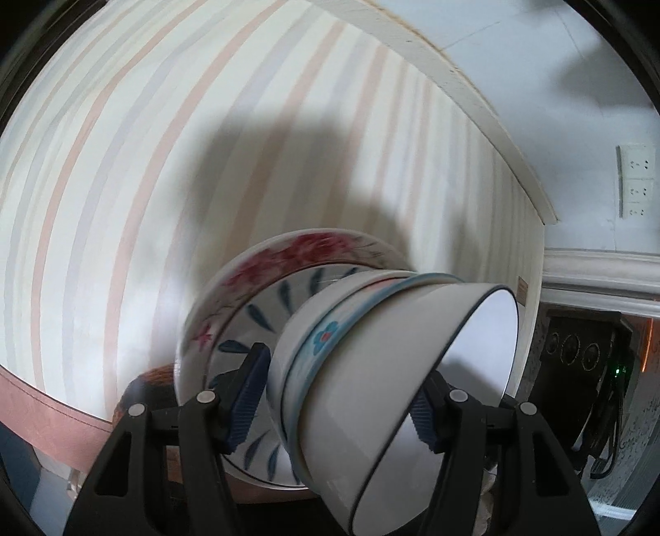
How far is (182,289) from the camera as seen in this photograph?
0.485 ft

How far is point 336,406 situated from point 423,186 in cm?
24.5

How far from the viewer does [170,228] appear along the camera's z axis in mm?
141

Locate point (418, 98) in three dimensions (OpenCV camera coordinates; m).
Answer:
(0.107, -0.225, 0.243)

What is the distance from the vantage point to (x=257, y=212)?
0.557ft

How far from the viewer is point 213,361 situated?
12.2 centimetres

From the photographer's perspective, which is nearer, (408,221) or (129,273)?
(129,273)

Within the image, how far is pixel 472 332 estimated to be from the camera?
11.9 cm

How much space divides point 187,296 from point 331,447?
0.440 feet

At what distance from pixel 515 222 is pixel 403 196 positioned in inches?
12.32

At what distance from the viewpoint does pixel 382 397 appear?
0.060 metres

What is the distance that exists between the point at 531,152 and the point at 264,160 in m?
0.465

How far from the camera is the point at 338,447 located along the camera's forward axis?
62mm

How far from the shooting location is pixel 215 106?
5.71 inches

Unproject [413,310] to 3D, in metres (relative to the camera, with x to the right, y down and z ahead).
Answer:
(0.026, 0.010, 0.077)

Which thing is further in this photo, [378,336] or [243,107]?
[243,107]

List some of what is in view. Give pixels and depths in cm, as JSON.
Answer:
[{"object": "red-flower plate", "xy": [289, 256], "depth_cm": 13.8}, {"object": "blue-leaf plate", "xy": [256, 313], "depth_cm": 13.3}]
